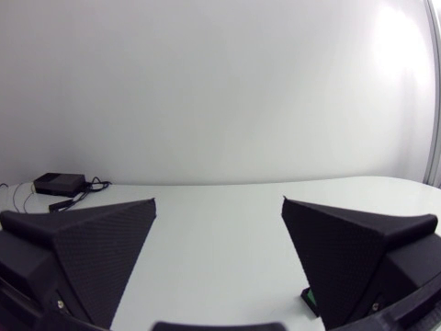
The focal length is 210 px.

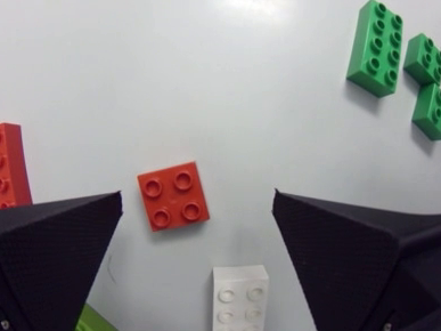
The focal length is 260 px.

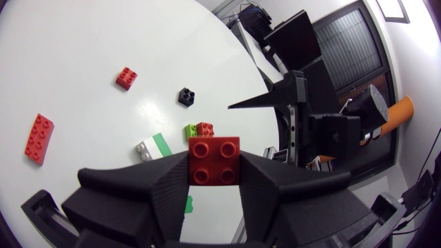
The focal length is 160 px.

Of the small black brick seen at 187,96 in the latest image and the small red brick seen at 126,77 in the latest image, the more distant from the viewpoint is the small black brick.
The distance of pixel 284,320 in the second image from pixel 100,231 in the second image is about 14.3 cm.
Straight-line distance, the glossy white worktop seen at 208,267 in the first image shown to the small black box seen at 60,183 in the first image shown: 64.9 cm.
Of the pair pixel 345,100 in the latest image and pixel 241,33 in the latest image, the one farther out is pixel 345,100 in the latest image.
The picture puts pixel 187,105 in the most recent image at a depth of 36.4 cm.
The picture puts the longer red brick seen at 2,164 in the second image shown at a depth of 12.2 cm.
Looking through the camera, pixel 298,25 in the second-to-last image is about 14.8 cm away.
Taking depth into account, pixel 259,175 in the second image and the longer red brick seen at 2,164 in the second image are 16.3 cm apart.
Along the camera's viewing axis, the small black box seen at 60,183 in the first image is 63.2 cm out.
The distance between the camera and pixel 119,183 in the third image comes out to 3.8 cm.
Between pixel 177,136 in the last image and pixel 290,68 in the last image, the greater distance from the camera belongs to pixel 290,68 in the last image.
